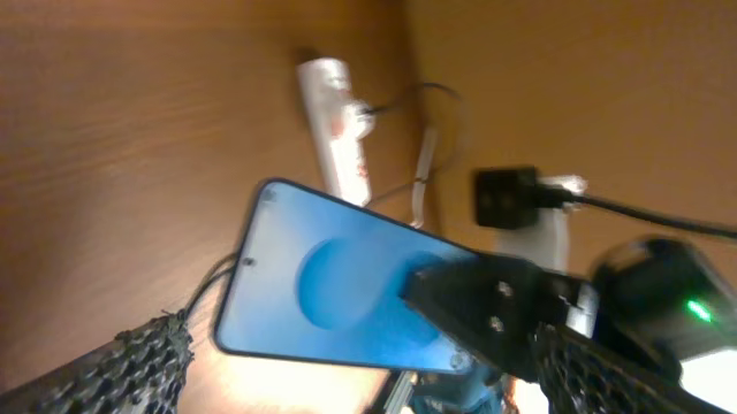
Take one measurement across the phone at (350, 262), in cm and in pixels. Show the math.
Actual size ≈ 7.4 cm
Edges: (341, 363), (356, 207)
Size in pixels = √((356 - 341)² + (363 - 207)²) = 157 px
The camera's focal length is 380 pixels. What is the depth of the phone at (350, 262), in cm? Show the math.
Depth = focal length · actual size / size in pixels = 380 · 7.4 / 157 = 17.9 cm
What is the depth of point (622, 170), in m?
0.70
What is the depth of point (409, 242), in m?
0.20
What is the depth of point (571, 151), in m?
0.73
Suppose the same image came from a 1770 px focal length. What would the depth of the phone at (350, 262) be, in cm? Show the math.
Depth = focal length · actual size / size in pixels = 1770 · 7.4 / 157 = 83.4 cm
